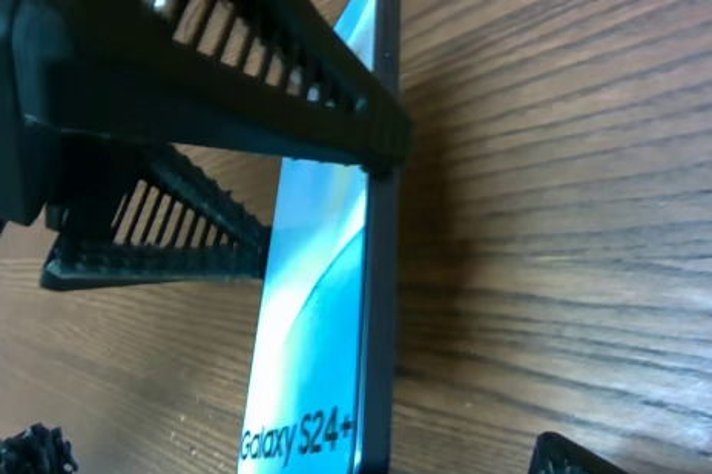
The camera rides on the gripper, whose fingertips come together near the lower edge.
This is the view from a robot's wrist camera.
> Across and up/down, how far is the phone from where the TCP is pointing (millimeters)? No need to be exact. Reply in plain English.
4 mm right and 1 mm up to line up with the phone.
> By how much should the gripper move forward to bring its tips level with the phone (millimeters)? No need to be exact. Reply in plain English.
It's 15 mm.
